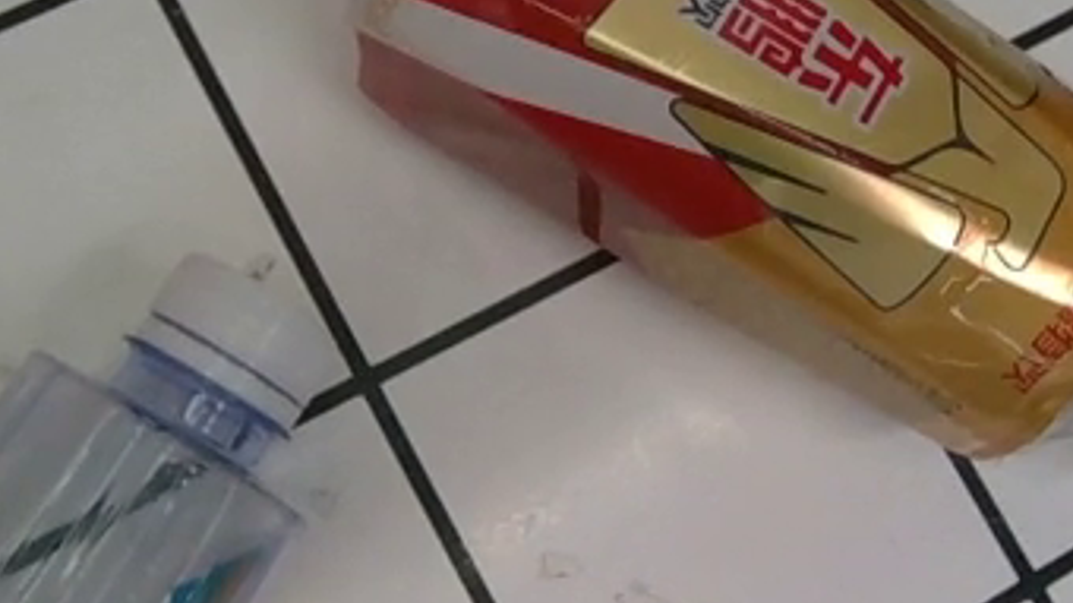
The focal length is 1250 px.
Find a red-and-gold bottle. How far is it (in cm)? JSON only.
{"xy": [809, 137], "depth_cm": 19.7}
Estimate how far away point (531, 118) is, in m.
0.21
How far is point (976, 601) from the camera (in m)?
0.25
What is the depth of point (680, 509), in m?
0.25
